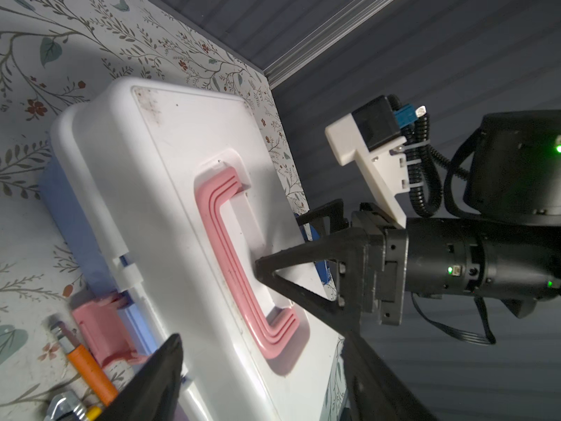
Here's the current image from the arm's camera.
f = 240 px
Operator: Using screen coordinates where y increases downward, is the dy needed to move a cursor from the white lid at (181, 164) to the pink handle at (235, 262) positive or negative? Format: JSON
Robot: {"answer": "positive"}
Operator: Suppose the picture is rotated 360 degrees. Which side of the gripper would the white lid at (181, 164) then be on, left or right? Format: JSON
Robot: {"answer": "left"}
